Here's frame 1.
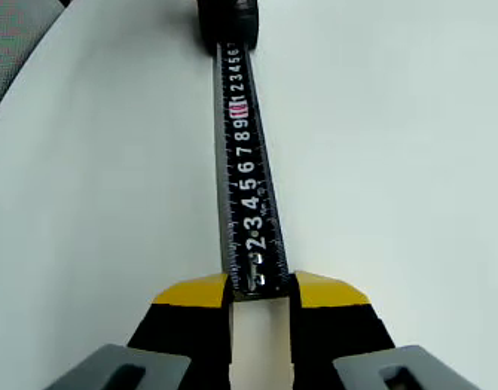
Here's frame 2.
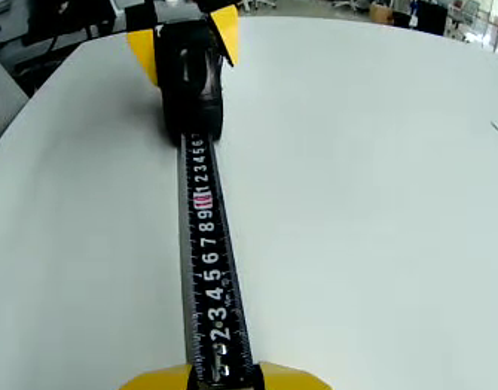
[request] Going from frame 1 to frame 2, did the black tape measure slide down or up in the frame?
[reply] down
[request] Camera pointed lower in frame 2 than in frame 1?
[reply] no
